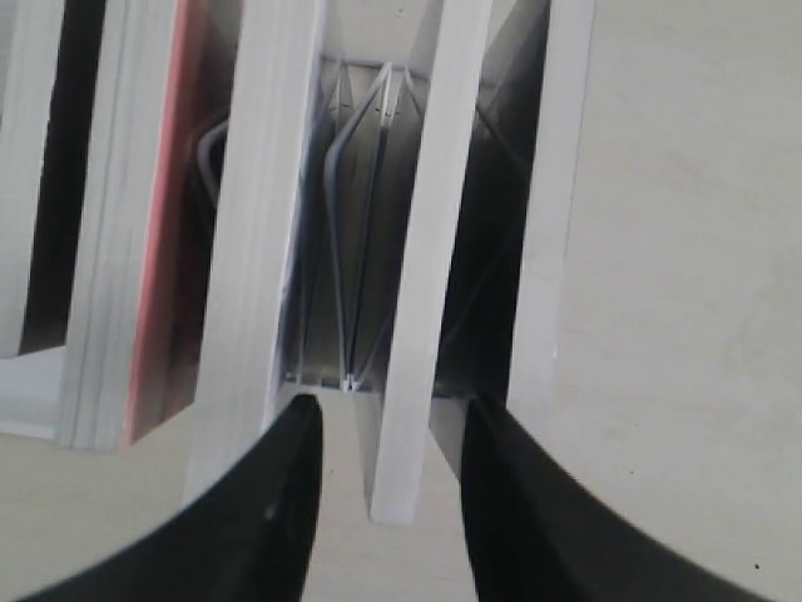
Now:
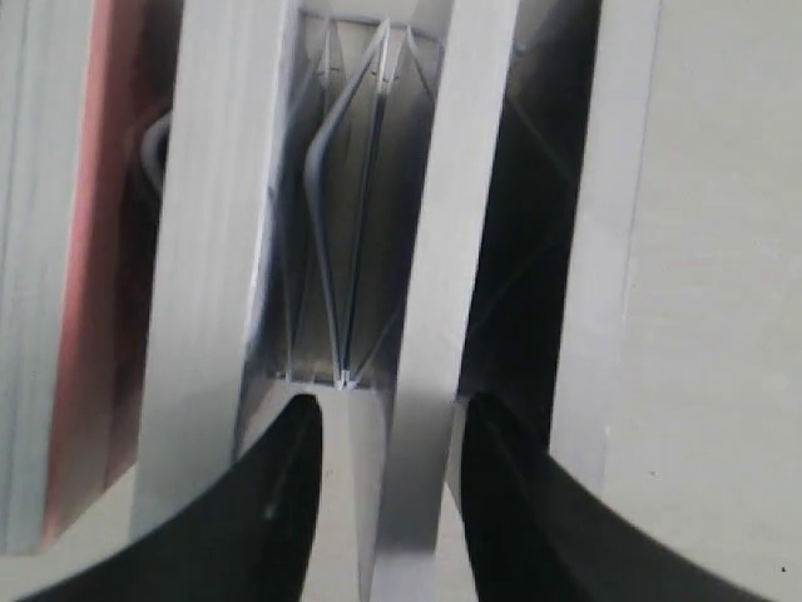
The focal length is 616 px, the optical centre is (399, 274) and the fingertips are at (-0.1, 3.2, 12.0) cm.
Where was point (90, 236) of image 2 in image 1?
[163, 217]
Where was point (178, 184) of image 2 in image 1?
[233, 168]
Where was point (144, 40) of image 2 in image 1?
[202, 69]
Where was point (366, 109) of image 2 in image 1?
[371, 139]
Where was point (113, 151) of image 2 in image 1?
[180, 147]
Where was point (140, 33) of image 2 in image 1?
[200, 63]
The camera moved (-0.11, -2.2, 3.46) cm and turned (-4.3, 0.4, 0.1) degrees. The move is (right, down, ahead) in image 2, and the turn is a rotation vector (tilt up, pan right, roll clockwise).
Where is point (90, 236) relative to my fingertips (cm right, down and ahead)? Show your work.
Same point in image 1: (163, 217)
Lens distortion: small
Without the rotation = (163, 217) rotated by (4.3, -0.4, -0.1) degrees = (156, 170)
Shift in x = 156 - 90 = 66 px
Pixels from centre = 156 - 399 = -243 px
Depth = (focal length * move right - pixels from centre * move ahead) / shift = (616 * (-0.11) - (-243) * 3.46) / 66 = (-67.76 - (-840.78)) / 66 = 773.02 / 66 = 11.7 cm
Right of the camera = (x - centre x) * depth / focal length = (90 - 399) * 11.7 / 616 = -5.9 cm
Down from the camera = (y - centre y) * depth / focal length = (236 - 274) * 11.7 / 616 = -0.7 cm
From the fingertips = (right, down, depth) - fingertips = (-5.9, -0.7, 11.7) - (-0.1, 3.2, 12.0) = (-5.8, -3.9, -0.3) cm
Between the fingers? no
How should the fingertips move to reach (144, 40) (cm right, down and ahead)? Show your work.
Same point in image 1: (202, 69)
Lens distortion: small
Without the rotation = (202, 69) rotated by (4.3, -0.4, -0.1) degrees = (191, 16)
Shift in x = 191 - 144 = 47 px
Pixels from centre = 191 - 399 = -208 px
Depth = (focal length * move right - pixels from centre * move ahead) / shift = (616 * (-0.11) - (-208) * 3.46) / 47 = (-67.76 - (-719.68)) / 47 = 651.92 / 47 = 13.9 cm
Right of the camera = (x - centre x) * depth / focal length = (144 - 399) * 13.9 / 616 = -5.8 cm
Down from the camera = (y - centre y) * depth / focal length = (40 - 274) * 13.9 / 616 = -5.3 cm
From the fingertips = (right, down, depth) - fingertips = (-5.8, -5.3, 13.9) - (-0.1, 3.2, 12.0) = (-5.7, -8.5, 1.9) cm
Between the fingers? no
